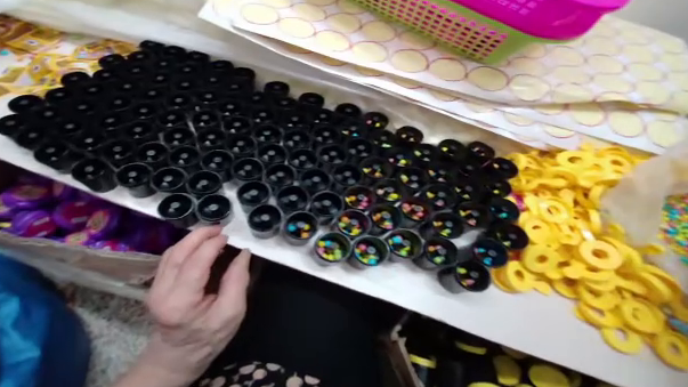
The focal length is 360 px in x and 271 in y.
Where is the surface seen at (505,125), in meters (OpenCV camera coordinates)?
(0.176, -0.099, 0.397)

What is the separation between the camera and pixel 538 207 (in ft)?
1.279

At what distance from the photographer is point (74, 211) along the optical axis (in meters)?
0.483

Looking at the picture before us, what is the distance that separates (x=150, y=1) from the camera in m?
0.366

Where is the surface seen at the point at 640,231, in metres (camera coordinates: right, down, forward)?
(0.268, 0.040, 0.373)

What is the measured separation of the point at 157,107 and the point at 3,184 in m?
0.321

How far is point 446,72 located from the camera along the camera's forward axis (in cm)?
36.9

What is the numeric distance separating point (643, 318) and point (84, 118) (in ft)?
1.882

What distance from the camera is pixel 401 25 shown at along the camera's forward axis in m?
0.365

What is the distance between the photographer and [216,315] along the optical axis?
30.9cm

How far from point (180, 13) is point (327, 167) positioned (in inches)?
12.06

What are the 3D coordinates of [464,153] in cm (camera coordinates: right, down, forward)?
(13.0, -5.9, 40.4)

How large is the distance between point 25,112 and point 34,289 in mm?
424

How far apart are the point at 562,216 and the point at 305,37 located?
0.351 m

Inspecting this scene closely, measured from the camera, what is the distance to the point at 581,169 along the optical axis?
0.384 metres

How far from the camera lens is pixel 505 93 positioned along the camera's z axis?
37.4 centimetres

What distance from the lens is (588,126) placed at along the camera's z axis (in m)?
0.400

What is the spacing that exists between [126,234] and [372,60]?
1.382 ft
